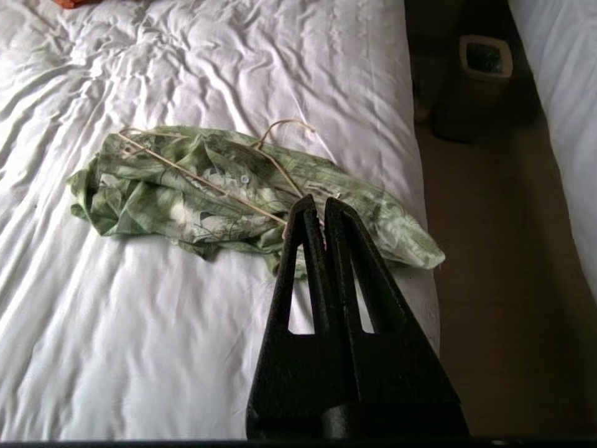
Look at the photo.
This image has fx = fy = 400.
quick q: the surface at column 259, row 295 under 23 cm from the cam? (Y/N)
N
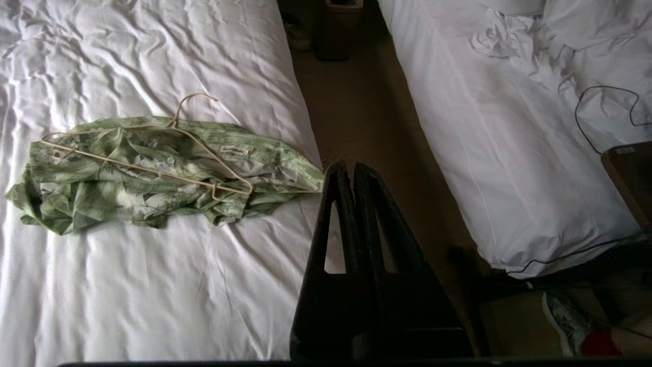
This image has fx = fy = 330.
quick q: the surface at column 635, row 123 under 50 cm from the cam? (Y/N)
N
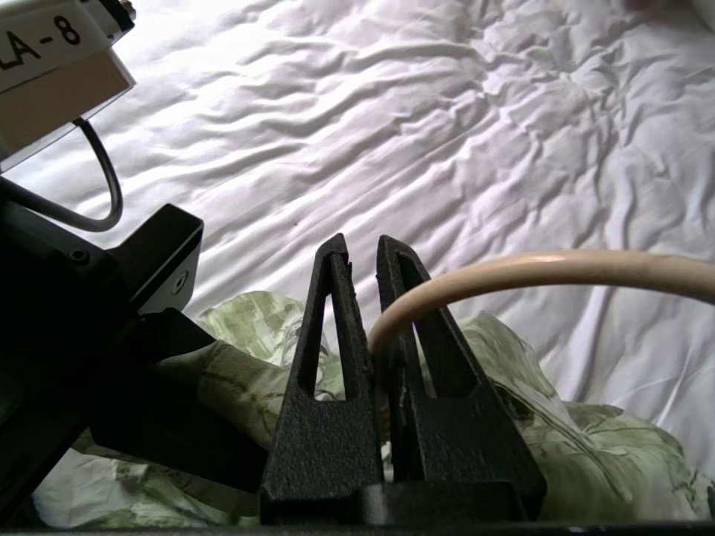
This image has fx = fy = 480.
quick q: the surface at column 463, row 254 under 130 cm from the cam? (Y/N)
Y
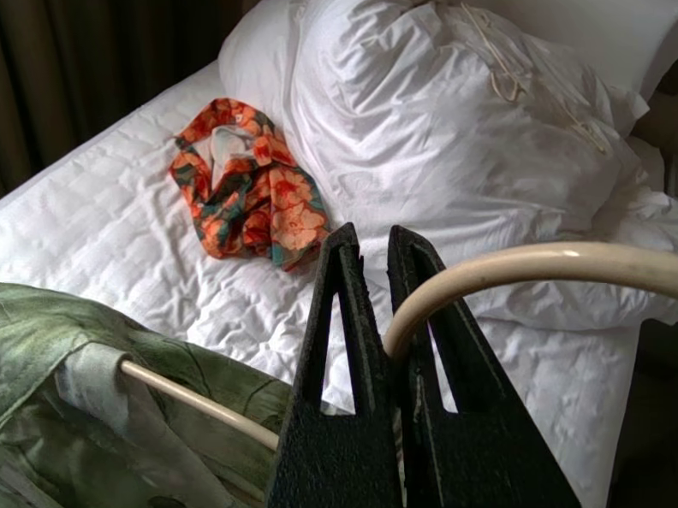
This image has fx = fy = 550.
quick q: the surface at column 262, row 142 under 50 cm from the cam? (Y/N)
N
